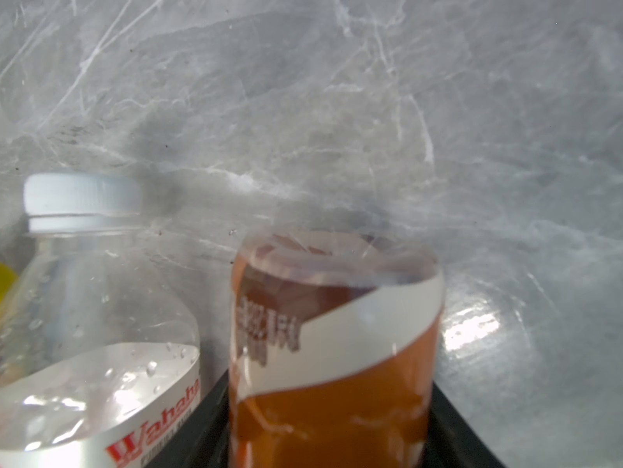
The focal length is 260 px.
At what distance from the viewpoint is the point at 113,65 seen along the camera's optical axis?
5.30 inches

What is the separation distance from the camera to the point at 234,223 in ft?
0.403

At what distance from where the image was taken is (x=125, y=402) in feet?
0.287

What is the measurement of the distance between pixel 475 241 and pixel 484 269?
0.034 feet

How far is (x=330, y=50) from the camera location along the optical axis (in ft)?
0.355

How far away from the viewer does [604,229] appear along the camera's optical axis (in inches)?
3.48

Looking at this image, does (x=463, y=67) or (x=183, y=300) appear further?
(x=183, y=300)

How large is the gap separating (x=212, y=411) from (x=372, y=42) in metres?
0.129

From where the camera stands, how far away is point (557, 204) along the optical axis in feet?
0.300

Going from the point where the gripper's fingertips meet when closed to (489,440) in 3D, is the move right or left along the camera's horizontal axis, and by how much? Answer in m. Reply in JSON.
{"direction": "right", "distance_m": 0.066}

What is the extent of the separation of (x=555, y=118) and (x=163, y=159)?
16.5 centimetres

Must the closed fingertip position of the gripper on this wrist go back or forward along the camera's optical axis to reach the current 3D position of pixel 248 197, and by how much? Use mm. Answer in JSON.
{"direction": "forward", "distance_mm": 25}

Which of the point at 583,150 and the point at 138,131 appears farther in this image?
the point at 138,131

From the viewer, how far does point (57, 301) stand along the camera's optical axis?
94 millimetres

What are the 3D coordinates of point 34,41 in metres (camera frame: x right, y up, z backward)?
(-0.148, 0.097, -0.146)

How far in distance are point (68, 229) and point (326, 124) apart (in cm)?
10.1

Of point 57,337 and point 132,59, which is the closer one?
point 57,337

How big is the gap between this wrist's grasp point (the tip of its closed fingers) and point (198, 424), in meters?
0.044

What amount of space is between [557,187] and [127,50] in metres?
0.198

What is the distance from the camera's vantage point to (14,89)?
0.496 ft

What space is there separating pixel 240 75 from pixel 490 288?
13.5 cm

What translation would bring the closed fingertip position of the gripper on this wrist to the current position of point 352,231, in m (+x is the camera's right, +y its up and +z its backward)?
(0.014, 0.049, -0.014)

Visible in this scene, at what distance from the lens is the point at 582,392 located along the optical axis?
0.093 m

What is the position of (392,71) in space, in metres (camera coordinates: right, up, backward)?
(0.033, 0.061, -0.103)

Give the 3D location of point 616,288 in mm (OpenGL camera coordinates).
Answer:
(109, -18, -88)
